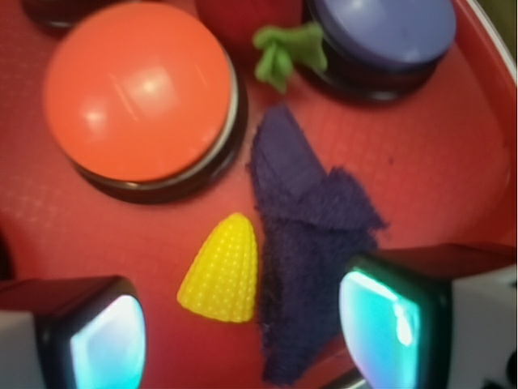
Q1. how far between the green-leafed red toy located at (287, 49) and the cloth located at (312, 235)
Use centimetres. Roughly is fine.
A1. The real-world distance between the green-leafed red toy located at (287, 49) and the cloth located at (312, 235) is approximately 8 cm.

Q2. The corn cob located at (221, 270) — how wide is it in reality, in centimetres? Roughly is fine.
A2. The span of the corn cob located at (221, 270) from edge to edge is 3 cm.

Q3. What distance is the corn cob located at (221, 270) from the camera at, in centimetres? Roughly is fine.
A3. Measured from the camera, the corn cob located at (221, 270) is 11 cm away.

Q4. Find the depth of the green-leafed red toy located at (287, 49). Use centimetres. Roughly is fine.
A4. From the lens, the green-leafed red toy located at (287, 49) is about 10 cm away.

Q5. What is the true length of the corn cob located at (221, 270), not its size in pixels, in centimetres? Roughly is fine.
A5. Judging from the image, the corn cob located at (221, 270) is about 4 cm long.

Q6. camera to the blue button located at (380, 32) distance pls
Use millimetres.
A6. The blue button located at (380, 32) is at a depth of 106 mm.

